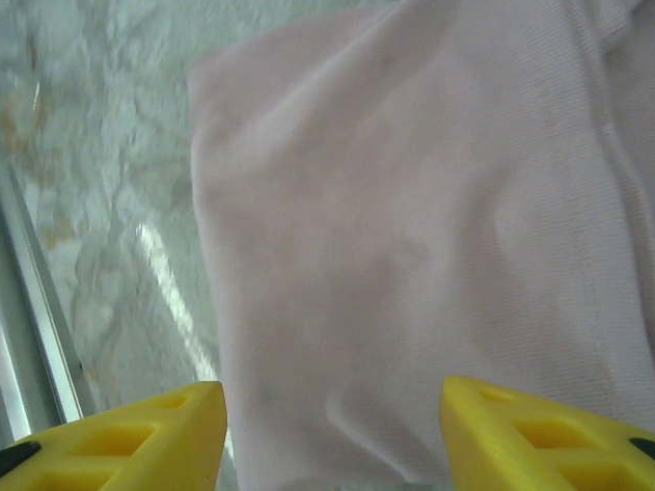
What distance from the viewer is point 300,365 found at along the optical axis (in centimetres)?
16.1

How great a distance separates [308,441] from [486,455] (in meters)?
0.102

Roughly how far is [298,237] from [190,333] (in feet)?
0.222

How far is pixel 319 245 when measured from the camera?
0.564 ft

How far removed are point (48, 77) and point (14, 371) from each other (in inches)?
6.19

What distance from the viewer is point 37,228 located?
0.673 ft

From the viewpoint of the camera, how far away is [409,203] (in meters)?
0.171

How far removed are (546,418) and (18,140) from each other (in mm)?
268

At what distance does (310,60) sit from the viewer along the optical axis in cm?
19.2

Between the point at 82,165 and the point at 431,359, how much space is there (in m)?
0.196

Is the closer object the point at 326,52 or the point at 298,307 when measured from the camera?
the point at 298,307

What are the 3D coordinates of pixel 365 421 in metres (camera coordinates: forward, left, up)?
(0.156, -0.015, -0.068)

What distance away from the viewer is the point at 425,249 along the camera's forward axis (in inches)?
6.55

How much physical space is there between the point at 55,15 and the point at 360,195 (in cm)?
21.3

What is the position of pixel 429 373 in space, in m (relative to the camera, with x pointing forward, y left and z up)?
(0.157, -0.039, -0.050)

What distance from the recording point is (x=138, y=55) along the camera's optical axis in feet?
0.724

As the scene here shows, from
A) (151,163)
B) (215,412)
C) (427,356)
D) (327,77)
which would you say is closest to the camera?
(215,412)

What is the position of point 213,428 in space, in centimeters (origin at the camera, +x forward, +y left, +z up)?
(8.6, 2.4, -3.9)

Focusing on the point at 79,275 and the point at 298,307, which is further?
the point at 79,275

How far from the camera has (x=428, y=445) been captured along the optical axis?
15.3 cm

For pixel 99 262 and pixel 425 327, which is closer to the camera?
pixel 425 327

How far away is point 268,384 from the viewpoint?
0.159 m

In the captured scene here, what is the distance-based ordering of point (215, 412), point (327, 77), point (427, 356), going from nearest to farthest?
1. point (215, 412)
2. point (427, 356)
3. point (327, 77)
